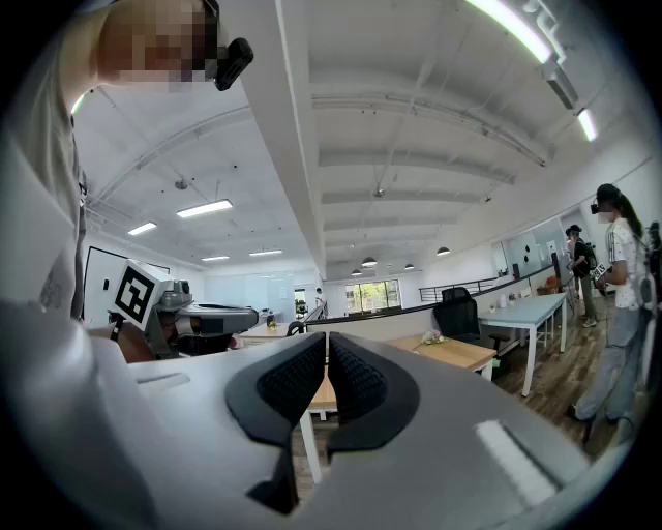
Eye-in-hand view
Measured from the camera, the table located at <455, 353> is 30.8 inches away.
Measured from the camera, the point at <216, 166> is 93.4 inches away.
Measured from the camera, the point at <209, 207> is 89.0 inches away.
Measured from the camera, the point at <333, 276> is 256.6 inches away.
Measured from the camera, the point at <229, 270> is 230.5 inches away.
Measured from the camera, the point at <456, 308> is 53.0 inches away.
